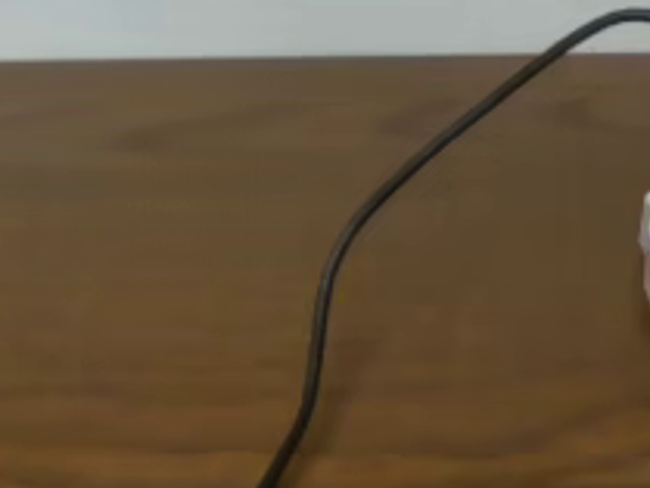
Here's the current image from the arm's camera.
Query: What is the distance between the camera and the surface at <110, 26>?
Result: The surface at <110, 26> lies at roughly 24.4 inches from the camera.
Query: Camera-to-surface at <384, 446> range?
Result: The surface at <384, 446> is at a depth of 13.4 inches.
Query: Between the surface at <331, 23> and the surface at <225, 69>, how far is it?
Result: The surface at <225, 69> and the surface at <331, 23> are 2.7 inches apart.
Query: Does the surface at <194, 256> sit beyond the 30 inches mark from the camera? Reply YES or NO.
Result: NO
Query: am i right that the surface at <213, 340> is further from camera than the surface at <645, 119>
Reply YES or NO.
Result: NO
